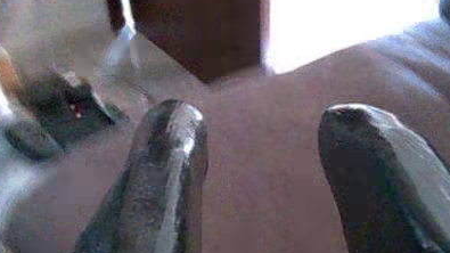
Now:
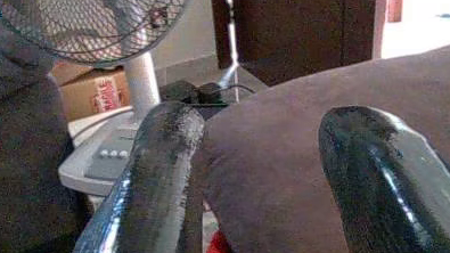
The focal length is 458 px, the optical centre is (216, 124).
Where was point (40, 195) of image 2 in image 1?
out of view
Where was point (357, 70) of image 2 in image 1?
[214, 104]
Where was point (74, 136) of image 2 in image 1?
out of view
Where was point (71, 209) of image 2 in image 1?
out of view
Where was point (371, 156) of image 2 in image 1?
on the gripper
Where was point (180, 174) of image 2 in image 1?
on the gripper
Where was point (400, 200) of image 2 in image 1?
on the gripper
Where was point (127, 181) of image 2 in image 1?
on the gripper
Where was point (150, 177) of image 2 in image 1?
on the gripper
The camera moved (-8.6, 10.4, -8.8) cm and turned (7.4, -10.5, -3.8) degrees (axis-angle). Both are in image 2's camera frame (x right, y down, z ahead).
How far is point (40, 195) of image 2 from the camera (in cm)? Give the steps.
In image 1: out of view, so can't triangulate
Depth ≈ 101.8 cm
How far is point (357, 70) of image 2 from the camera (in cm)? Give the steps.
In image 1: (214, 104)
Lens distortion: small
Corrected for the turn = (214, 104) rotated by (-7.4, 10.5, 3.8) degrees = (298, 166)
Shift in y = 166 − 70 = 96 px
Pixels from centre = 166 − 124 = 42 px
Depth = (focal length × move down − pixels from centre × move ahead) ÷ shift = (458 × 10.4 − 42 × (-8.8)) ÷ 96 = (4763.2 − (-369.6)) ÷ 96 = 5132.8 ÷ 96 = 53.5 cm
